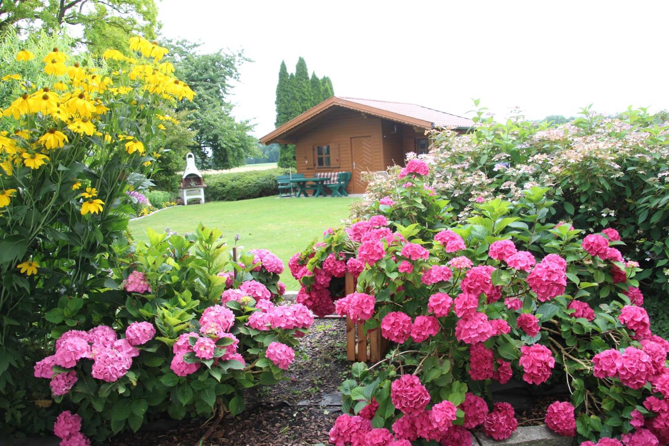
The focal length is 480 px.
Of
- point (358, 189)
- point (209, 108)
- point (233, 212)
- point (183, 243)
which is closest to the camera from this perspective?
point (183, 243)

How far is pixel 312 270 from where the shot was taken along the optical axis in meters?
2.86

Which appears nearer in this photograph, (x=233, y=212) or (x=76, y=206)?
(x=76, y=206)

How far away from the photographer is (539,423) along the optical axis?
2229mm

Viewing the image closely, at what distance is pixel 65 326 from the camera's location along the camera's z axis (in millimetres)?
2148

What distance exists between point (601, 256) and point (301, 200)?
1409 cm

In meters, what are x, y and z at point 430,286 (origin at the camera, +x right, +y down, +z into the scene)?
(0.42, 0.28, 2.08)

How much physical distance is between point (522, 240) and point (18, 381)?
8.58 ft

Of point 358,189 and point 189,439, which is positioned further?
point 358,189

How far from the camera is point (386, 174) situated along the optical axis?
4305 mm

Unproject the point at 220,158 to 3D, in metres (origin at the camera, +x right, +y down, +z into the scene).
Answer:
(-6.53, -3.67, 27.34)

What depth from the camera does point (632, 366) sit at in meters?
1.86

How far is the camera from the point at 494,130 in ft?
13.0

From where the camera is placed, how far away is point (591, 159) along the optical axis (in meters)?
2.86

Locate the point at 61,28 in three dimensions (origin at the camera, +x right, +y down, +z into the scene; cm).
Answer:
(-820, -585, 1436)

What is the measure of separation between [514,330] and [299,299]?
1265mm

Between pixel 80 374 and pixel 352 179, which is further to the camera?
pixel 352 179

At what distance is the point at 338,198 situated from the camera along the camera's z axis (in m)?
16.4

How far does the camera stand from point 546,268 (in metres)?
1.91

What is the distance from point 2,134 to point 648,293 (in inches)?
136

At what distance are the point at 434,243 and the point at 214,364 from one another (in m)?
1.13

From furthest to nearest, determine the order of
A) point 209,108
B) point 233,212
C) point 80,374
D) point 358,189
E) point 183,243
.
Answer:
point 209,108 > point 358,189 > point 233,212 > point 183,243 > point 80,374

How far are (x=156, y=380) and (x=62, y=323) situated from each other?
555 mm
